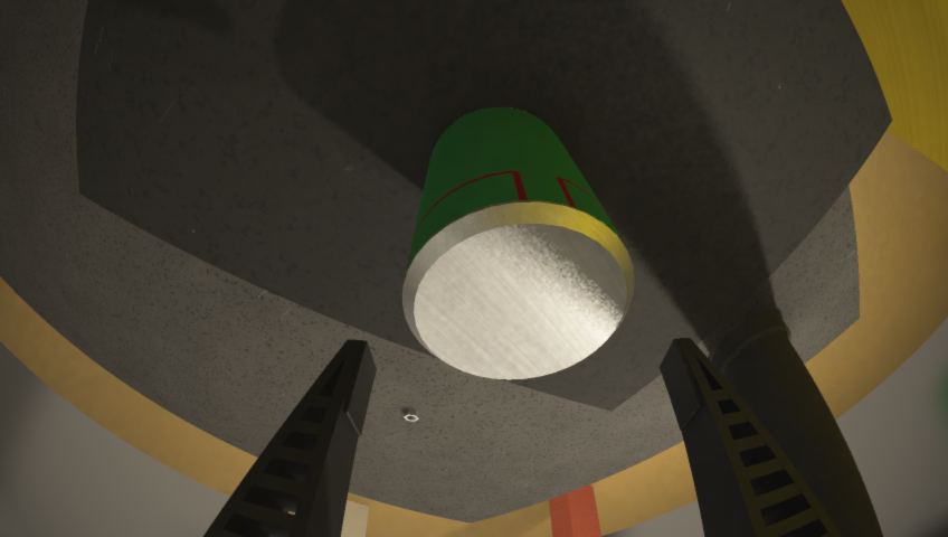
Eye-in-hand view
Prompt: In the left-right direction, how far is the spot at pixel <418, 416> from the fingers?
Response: 0.071 m to the left, approximately.

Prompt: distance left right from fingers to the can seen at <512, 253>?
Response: 0.003 m to the left, approximately.

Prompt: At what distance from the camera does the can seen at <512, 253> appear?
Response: 0.099 m.

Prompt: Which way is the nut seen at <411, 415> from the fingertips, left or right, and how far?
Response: About 0.076 m to the left.

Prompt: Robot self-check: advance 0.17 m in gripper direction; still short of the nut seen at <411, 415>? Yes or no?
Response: no

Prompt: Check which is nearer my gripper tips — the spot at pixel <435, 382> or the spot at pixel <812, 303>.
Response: That would be the spot at pixel <435, 382>.

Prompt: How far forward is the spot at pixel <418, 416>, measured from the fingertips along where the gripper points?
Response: 0.124 m or so.

